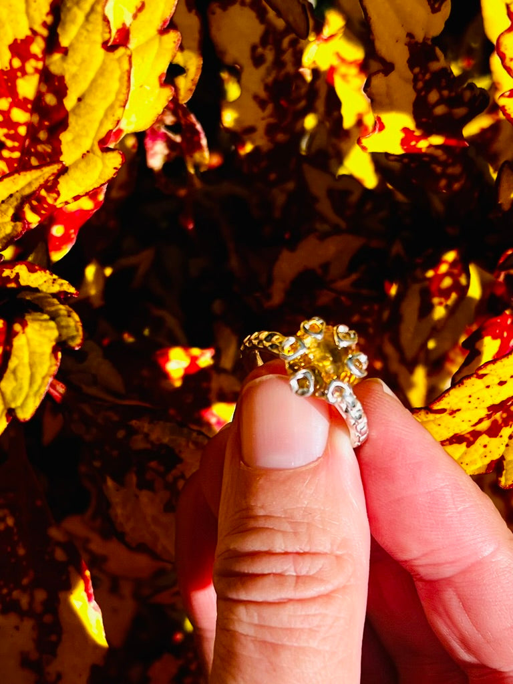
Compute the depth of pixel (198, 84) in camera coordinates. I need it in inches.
5.2 in.
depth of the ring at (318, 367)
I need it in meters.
0.122 m or so.
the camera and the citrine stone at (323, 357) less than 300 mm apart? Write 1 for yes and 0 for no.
1
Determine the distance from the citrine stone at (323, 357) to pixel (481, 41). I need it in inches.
Approximately 2.1 in.
